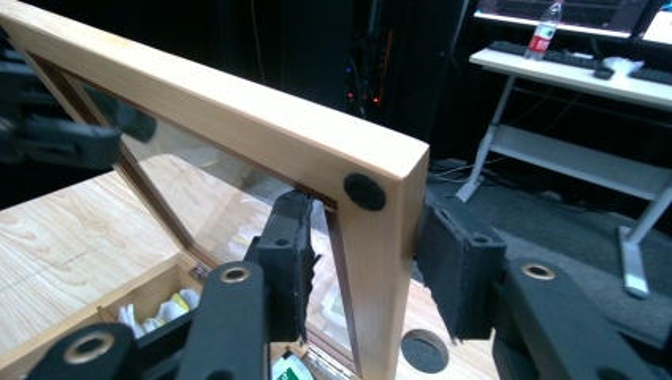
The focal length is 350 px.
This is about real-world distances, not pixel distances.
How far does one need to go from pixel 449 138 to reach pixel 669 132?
0.959 meters

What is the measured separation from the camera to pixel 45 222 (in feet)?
1.483

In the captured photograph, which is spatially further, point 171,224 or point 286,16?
point 286,16

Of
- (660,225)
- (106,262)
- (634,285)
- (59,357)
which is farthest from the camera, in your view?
(660,225)

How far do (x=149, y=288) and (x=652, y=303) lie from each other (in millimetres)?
1797

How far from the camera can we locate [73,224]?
456mm

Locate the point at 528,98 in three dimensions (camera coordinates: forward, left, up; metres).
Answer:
(1.757, -0.991, 0.468)

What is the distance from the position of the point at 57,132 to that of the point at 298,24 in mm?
1416

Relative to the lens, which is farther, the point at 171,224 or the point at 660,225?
the point at 660,225

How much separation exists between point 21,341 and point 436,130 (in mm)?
1839

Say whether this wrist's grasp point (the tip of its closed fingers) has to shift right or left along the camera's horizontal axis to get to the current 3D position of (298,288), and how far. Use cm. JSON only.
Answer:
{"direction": "left", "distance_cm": 1.7}

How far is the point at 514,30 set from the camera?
60.83 inches

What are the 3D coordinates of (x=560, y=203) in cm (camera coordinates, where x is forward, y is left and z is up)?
(190.1, -124.9, -7.5)

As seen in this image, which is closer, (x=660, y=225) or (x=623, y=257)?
(x=623, y=257)

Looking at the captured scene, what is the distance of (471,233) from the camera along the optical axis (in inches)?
2.97

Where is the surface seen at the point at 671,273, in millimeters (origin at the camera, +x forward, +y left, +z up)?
(1513, -1480, -367)

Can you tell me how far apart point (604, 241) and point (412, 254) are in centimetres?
202.8

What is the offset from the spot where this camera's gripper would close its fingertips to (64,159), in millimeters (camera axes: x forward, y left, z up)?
(76, 158, 24)

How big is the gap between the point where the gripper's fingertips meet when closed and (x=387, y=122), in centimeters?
201.8

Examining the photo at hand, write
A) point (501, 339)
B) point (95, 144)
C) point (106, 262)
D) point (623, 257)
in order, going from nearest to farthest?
point (501, 339), point (95, 144), point (106, 262), point (623, 257)

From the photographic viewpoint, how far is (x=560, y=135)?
1.757 metres

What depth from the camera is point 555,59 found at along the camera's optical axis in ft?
4.438

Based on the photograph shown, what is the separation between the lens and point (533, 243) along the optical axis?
1.590m

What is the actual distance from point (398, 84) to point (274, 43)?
717mm

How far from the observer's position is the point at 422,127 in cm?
165.4

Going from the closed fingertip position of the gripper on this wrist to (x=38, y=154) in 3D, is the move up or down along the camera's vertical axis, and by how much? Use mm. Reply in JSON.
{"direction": "up", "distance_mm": 26}

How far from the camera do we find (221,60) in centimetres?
135.9
